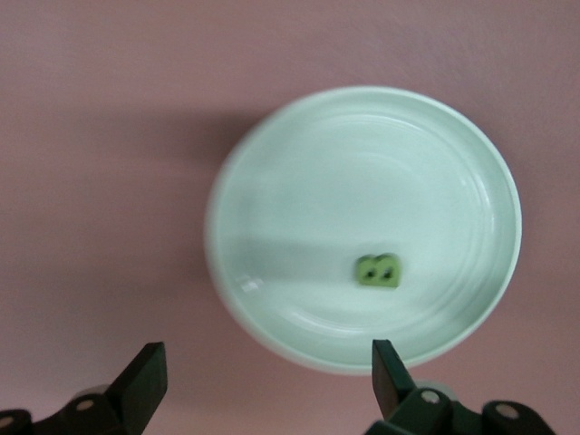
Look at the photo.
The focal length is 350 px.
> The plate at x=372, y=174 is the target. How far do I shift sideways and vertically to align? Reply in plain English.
6.5 centimetres right and 8.1 centimetres up to line up with the plate.
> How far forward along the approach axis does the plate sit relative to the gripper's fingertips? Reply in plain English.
About 7.9 centimetres, forward only.
